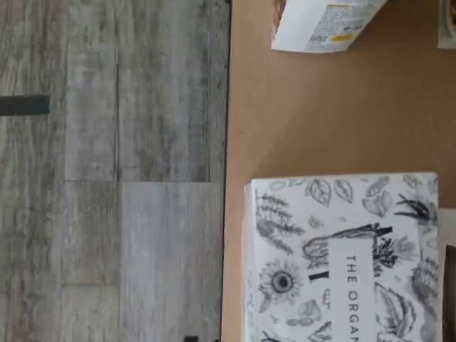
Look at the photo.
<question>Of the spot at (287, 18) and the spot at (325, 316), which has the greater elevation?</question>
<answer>spot at (325, 316)</answer>
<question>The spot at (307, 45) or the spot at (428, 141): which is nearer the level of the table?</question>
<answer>spot at (428, 141)</answer>
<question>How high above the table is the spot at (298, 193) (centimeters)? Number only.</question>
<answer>18.2</answer>
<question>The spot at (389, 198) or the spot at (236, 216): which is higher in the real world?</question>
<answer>spot at (389, 198)</answer>
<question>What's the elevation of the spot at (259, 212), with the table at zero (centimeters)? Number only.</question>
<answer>18.1</answer>
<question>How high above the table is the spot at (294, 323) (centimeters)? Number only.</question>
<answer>18.5</answer>
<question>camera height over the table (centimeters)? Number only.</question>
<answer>33.0</answer>
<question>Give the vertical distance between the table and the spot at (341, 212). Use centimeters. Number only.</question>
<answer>18.4</answer>
